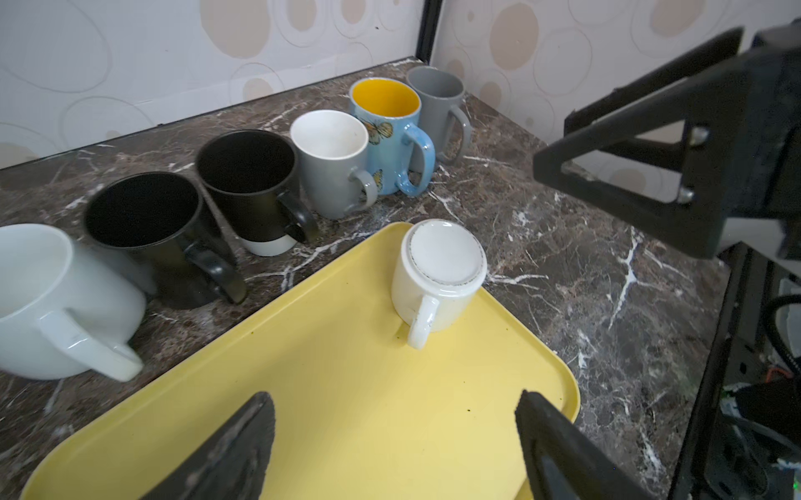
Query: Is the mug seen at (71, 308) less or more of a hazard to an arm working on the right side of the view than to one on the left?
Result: less
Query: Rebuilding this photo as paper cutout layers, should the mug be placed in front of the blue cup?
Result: yes
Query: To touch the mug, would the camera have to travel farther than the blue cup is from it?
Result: no
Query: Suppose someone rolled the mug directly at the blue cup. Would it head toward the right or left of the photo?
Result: right
